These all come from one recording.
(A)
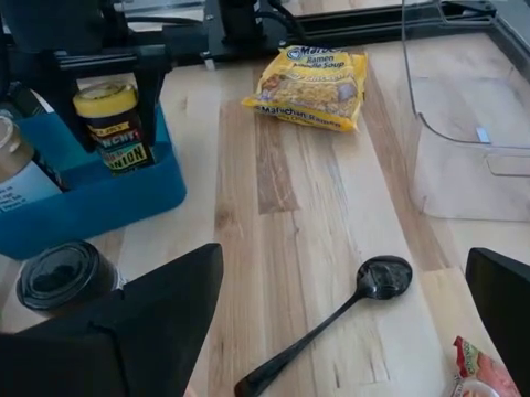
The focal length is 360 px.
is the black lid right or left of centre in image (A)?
Left.
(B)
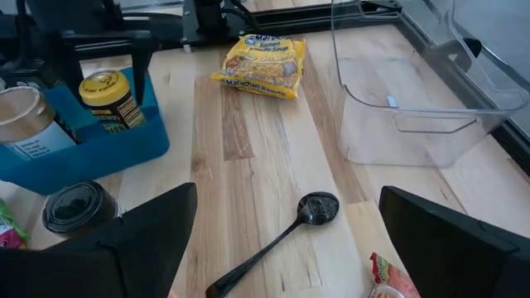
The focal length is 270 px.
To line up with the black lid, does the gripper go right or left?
Left.
